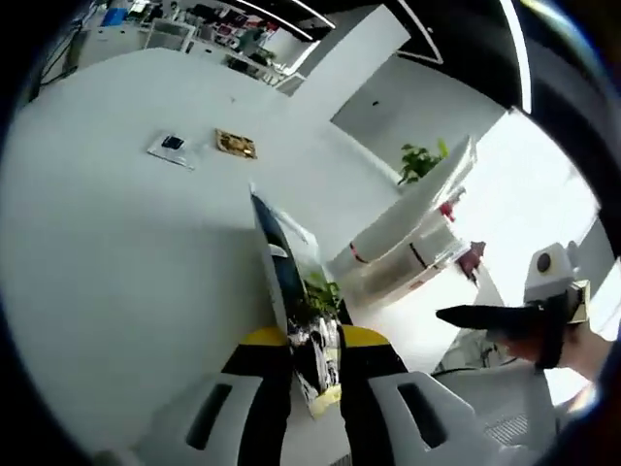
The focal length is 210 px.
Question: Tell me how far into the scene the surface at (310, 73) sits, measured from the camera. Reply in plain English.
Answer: The surface at (310, 73) has a depth from the camera of 2.10 m.

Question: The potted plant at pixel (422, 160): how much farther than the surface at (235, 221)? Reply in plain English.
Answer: Taking the surface at (235, 221) as the reference, the potted plant at pixel (422, 160) is farther away by 0.68 m.

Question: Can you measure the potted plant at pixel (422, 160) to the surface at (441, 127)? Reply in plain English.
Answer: The potted plant at pixel (422, 160) and the surface at (441, 127) sit about 2.03 m from each other.

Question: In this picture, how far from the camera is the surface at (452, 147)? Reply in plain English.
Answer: The depth of the surface at (452, 147) is 2.02 m.

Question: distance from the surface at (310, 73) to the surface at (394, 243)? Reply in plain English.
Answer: Straight-line distance, the surface at (310, 73) to the surface at (394, 243): 2.84 m.

